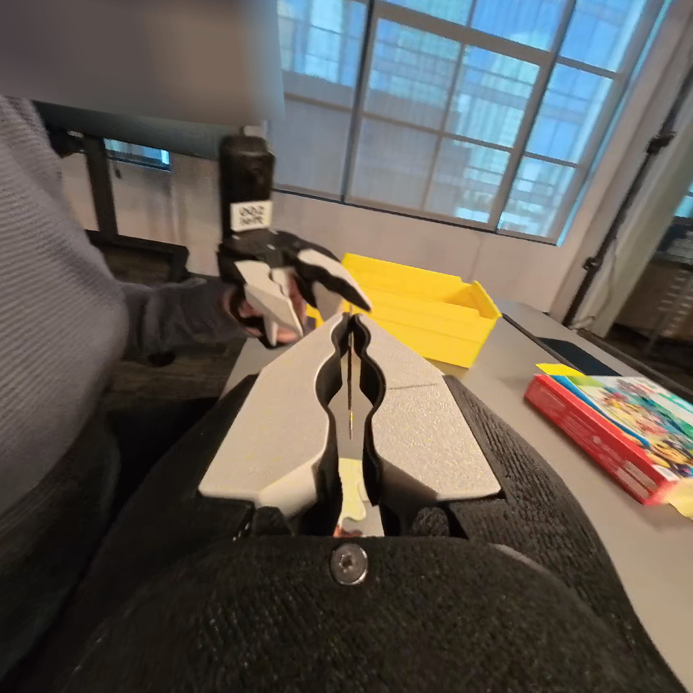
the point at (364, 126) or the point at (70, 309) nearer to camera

The point at (70, 309) is nearer the lens.

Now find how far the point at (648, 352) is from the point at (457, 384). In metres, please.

Roughly 3.98 m.

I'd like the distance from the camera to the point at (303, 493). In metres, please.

Somewhere near 0.07 m.

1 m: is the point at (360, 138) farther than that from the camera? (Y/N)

Y

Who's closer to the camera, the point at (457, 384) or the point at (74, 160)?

The point at (457, 384), by the look of it.

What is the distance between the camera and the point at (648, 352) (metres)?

It's 2.91 m away.

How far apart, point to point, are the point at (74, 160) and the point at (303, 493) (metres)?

Roughly 3.39 m in a straight line.

